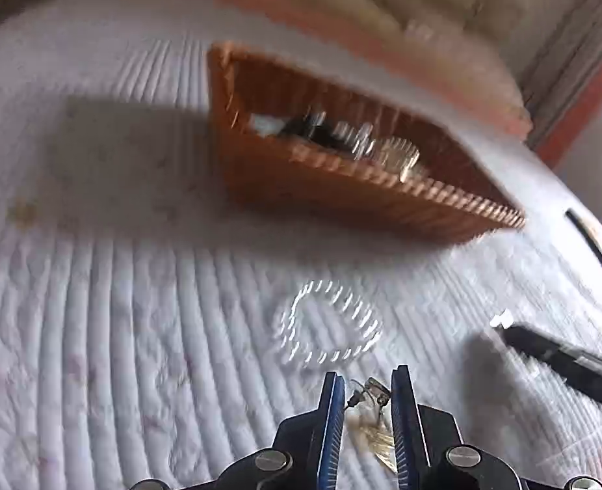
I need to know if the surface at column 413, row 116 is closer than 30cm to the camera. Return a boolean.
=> False
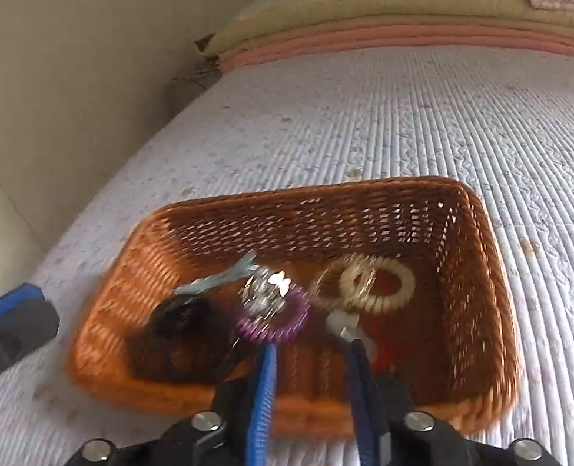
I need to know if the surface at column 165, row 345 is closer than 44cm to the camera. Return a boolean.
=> True
